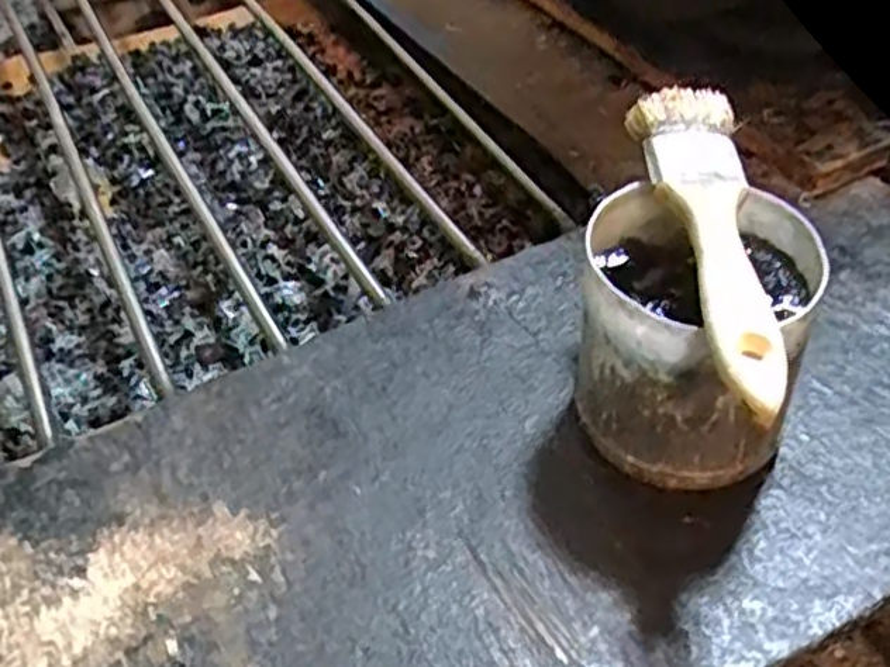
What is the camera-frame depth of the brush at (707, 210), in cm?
32.3
